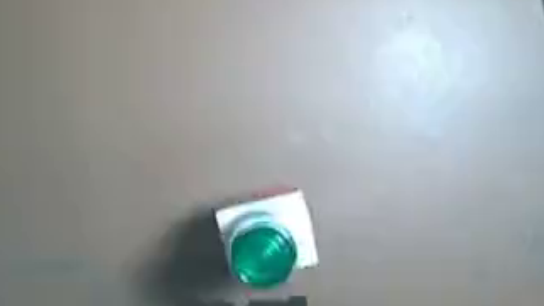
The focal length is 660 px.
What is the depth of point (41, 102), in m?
0.311
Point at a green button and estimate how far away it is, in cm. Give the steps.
Pixel: (262, 251)
Edge pixels: (230, 255), (294, 255)
Size in pixels = 294 - 230 = 64 px
Real size ≈ 2.3 cm
Depth = focal length * real size / size in pixels = 660 * 2.3 / 64 = 23.7 cm
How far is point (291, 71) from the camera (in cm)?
31.0
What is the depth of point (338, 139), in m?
0.312
